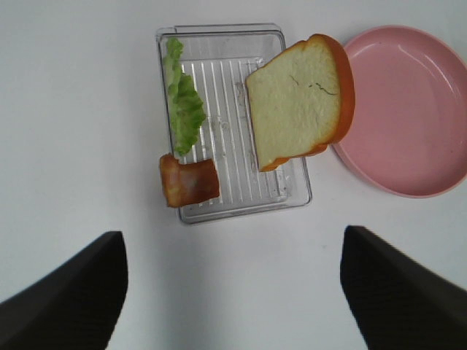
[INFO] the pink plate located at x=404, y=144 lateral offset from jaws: 21.6 cm right
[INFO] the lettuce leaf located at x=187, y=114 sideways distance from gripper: 4.5 cm left
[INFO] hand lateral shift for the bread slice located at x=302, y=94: 6.7 cm right
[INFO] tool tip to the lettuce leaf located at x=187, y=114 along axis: 28.0 cm
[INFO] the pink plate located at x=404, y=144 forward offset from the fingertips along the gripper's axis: 31.7 cm
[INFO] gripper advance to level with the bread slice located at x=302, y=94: 22.4 cm
